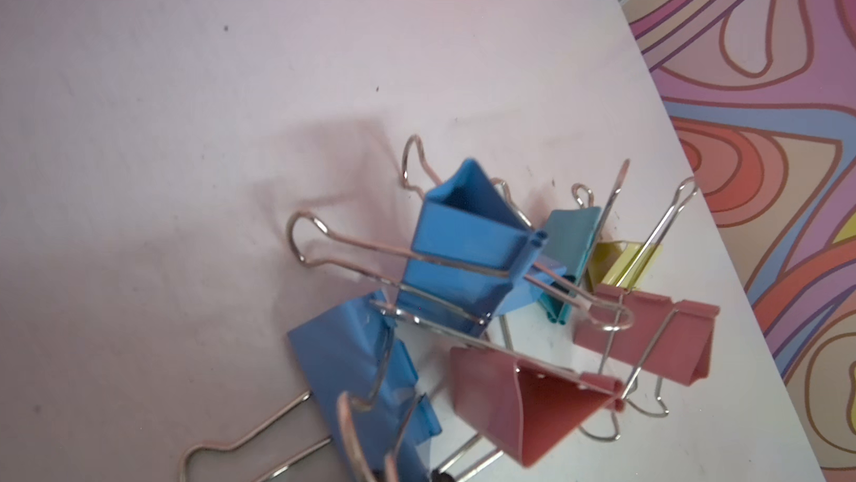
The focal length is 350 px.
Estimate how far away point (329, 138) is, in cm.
13.1
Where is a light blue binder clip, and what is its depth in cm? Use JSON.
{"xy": [573, 228], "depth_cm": 17.4}
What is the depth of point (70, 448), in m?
0.078
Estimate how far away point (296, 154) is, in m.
0.122
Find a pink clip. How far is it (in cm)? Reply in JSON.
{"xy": [678, 359], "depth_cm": 15.1}
